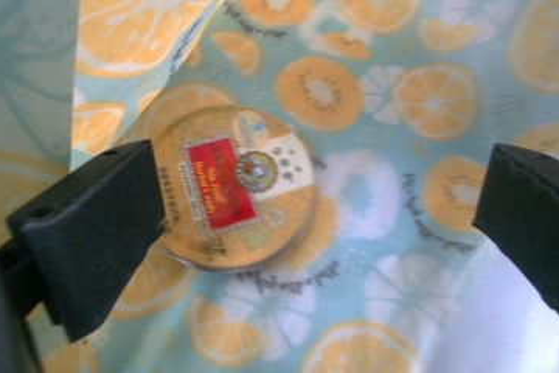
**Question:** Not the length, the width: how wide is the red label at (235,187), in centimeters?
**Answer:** The estimated width of the red label at (235,187) is 1.4 cm.

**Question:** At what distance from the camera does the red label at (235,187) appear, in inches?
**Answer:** Seen from the camera, the red label at (235,187) lies at a depth of 5.3 in.

